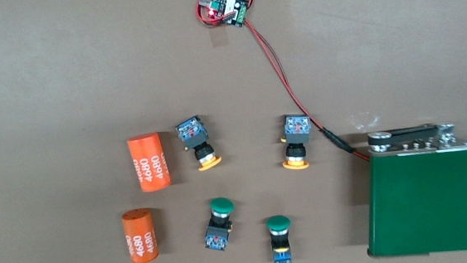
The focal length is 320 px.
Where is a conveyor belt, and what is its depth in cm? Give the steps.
Location: (427, 197)
Edges: (428, 124), (428, 253)
Apparent size = 253 − 124 = 129 px
Real size ≈ 18.3 cm
Distance = focal length × real size ÷ apparent size = 320 × 18.3 ÷ 129 = 45.4 cm
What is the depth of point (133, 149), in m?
0.467
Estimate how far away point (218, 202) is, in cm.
50.8
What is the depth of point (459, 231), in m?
0.440
